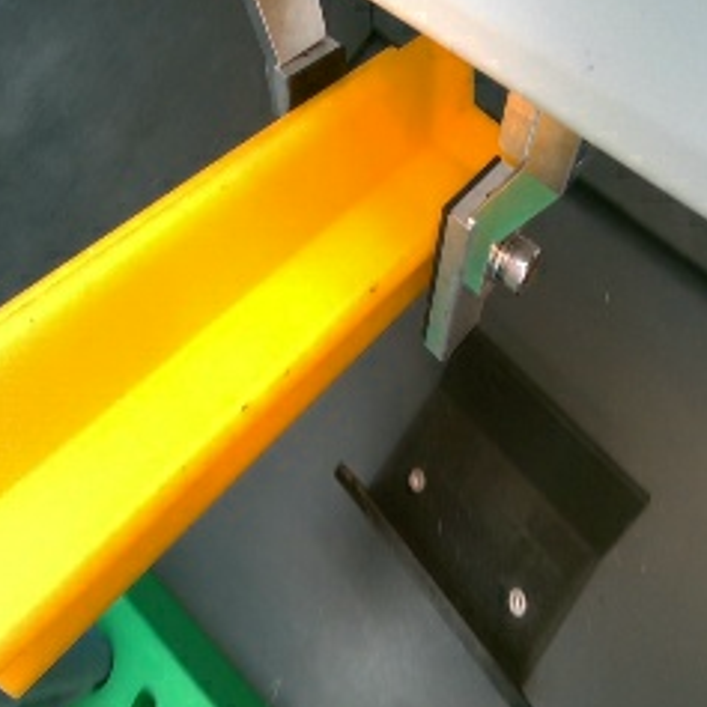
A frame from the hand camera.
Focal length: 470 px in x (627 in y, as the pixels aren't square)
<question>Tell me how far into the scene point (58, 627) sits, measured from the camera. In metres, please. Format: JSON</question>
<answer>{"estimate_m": 0.090}</answer>
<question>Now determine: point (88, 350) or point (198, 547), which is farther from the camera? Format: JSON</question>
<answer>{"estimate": "point (198, 547)"}</answer>
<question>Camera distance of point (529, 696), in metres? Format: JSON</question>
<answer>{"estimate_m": 0.258}</answer>
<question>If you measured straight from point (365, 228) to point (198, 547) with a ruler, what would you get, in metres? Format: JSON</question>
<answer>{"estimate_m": 0.256}</answer>
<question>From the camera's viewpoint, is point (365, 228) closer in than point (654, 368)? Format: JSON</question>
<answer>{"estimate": true}</answer>
